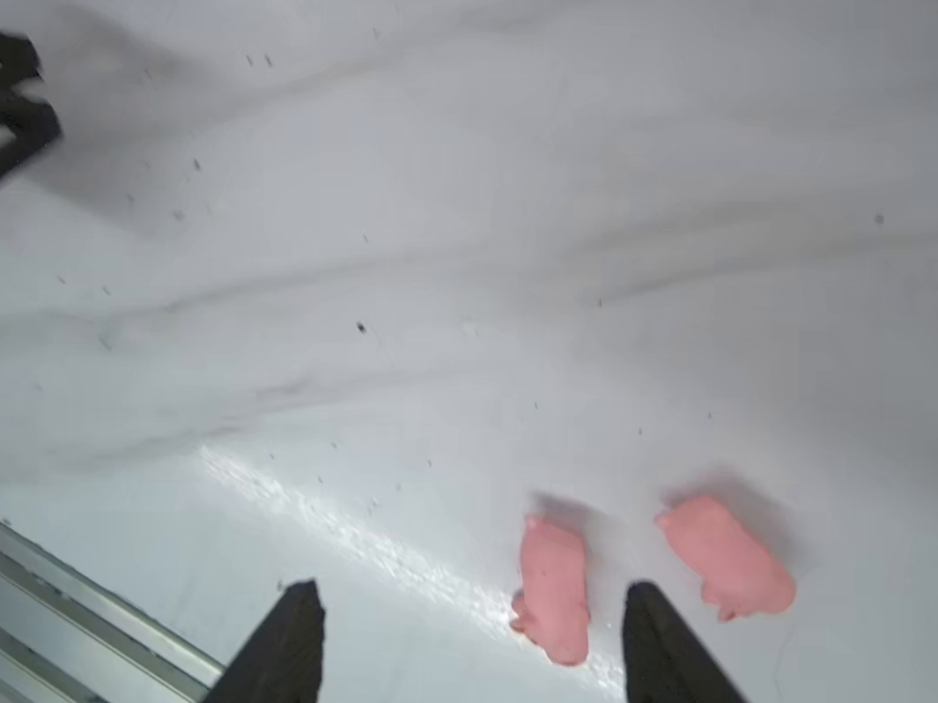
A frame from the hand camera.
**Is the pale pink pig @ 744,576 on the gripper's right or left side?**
Right

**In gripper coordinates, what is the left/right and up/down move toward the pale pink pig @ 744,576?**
10.0 centimeters right and 9.4 centimeters down

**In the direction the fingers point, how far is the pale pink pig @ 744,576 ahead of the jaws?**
Around 7.9 centimeters

